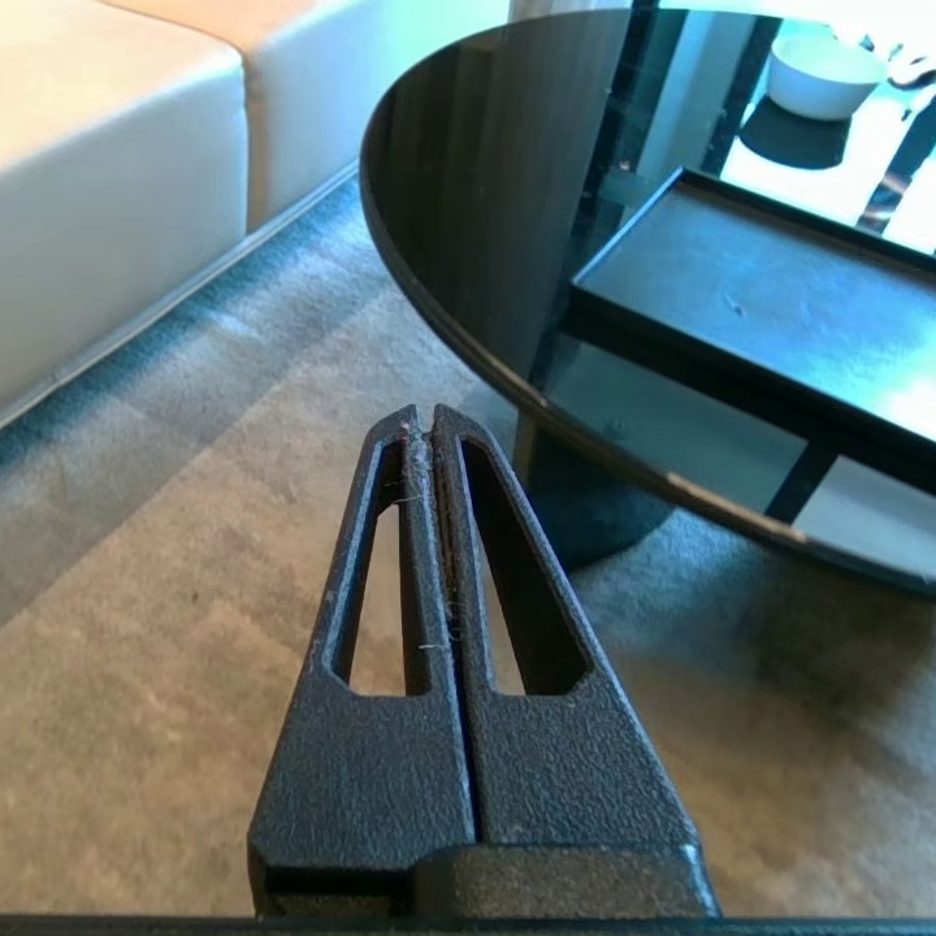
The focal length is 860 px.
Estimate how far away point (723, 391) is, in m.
0.593
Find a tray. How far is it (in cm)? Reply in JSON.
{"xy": [928, 368], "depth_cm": 61.1}
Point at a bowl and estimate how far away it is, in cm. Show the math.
Pixel: (824, 69)
Opposite edges: (768, 68), (874, 87)
Size in the image = √((874 − 768)² + (87 − 68)²) = 108 px
Real size ≈ 10.7 cm
Depth = focal length × real size ÷ size in the image = 860 × 10.7 ÷ 108 = 85.2 cm
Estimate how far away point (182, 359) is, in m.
1.250
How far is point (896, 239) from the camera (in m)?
0.713
